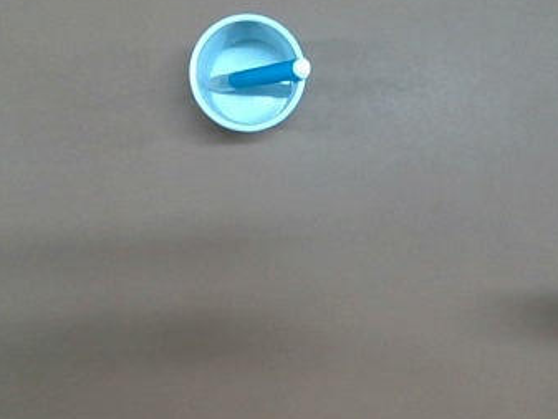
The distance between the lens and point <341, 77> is 59.3 centimetres.
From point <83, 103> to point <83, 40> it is 5.7 centimetres.
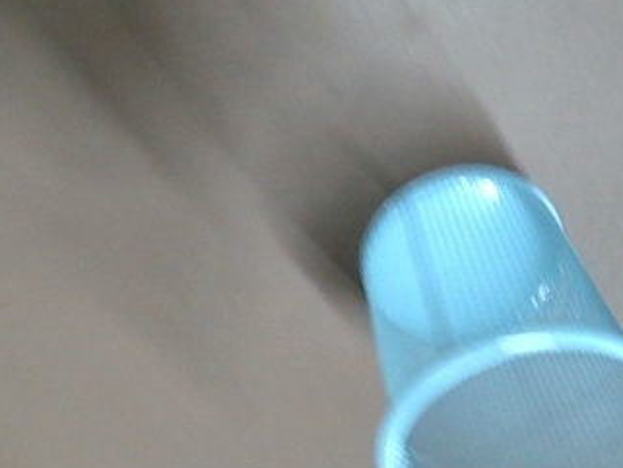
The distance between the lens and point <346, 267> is 29.5 centimetres.
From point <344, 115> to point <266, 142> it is 2.9 centimetres.
